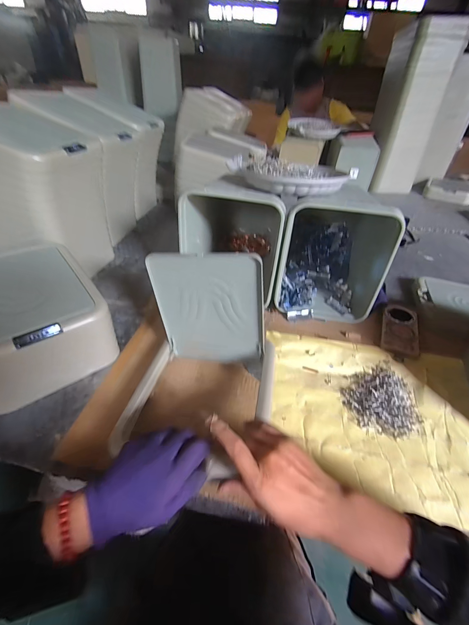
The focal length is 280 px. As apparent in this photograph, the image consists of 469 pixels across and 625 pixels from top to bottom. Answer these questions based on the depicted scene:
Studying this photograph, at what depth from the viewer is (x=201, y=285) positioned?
17.65 inches

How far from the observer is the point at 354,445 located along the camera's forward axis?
1.391 ft

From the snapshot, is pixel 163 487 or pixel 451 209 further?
pixel 451 209

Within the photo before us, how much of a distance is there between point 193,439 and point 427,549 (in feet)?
0.813

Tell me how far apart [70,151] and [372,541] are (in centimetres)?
76.2

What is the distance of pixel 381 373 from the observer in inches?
20.79

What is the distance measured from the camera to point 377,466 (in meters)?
0.399

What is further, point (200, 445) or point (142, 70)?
point (142, 70)

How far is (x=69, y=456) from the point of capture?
1.291 feet

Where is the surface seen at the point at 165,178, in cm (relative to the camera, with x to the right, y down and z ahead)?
(-37.4, -72.9, 150.1)

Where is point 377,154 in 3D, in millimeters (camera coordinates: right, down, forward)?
(631, -698, 1221)

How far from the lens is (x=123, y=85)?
59.05 inches

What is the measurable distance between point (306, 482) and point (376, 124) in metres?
1.730

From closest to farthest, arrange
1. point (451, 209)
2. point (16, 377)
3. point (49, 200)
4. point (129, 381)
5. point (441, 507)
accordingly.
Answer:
1. point (441, 507)
2. point (16, 377)
3. point (129, 381)
4. point (49, 200)
5. point (451, 209)

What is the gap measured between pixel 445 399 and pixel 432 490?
187 millimetres

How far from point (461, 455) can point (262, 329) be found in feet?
1.171

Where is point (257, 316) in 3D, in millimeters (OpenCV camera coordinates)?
(38, 6, 449)

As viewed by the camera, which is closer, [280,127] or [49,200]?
[49,200]

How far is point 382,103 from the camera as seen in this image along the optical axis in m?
1.363

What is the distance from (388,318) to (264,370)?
1.231ft

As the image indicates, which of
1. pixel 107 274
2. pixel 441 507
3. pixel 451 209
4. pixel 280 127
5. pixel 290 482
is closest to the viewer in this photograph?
pixel 290 482

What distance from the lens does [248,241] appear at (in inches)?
33.49

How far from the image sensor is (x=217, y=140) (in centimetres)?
107.0
